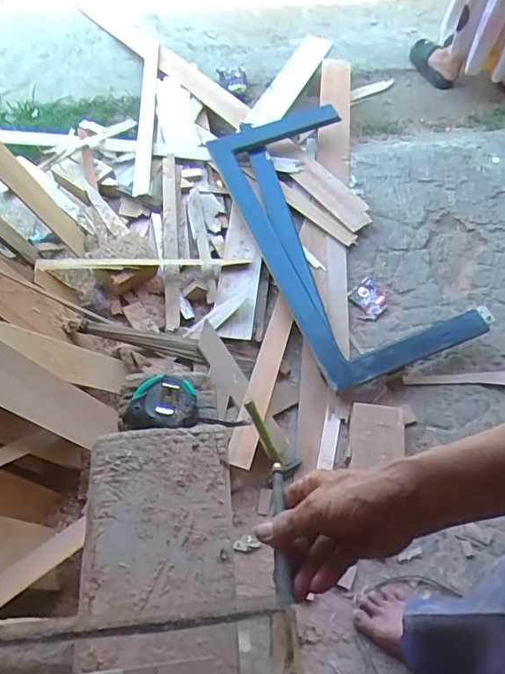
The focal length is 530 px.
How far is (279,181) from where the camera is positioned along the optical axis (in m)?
1.58

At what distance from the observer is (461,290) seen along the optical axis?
147.0cm

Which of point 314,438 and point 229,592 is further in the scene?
point 314,438

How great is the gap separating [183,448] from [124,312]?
903 mm

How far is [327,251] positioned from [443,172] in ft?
1.61

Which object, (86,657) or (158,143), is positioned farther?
(158,143)

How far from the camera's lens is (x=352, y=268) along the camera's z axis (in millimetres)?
1478

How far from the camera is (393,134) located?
181.4cm

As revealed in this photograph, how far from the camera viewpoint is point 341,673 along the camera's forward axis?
41.21 inches

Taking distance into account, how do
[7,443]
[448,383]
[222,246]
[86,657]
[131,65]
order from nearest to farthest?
[86,657] → [7,443] → [448,383] → [222,246] → [131,65]

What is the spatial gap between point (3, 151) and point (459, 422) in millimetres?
1183

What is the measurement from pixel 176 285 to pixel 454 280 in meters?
0.76

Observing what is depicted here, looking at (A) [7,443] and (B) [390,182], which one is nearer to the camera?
(A) [7,443]

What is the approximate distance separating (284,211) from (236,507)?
820 millimetres

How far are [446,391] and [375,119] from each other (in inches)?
39.99

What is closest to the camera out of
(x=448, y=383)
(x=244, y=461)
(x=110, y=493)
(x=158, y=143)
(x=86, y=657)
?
(x=86, y=657)

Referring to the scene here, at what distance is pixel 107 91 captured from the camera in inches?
75.30

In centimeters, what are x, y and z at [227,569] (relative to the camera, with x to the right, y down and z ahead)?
(-2.3, 21.1, 48.6)

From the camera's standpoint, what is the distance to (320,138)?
5.345 ft

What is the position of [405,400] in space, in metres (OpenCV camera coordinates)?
(0.373, 0.156, 1.304)

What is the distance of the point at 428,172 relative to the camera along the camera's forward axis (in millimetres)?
1641

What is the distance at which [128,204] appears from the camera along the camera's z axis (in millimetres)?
1525

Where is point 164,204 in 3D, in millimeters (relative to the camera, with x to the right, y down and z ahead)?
(-253, -381, 1533)
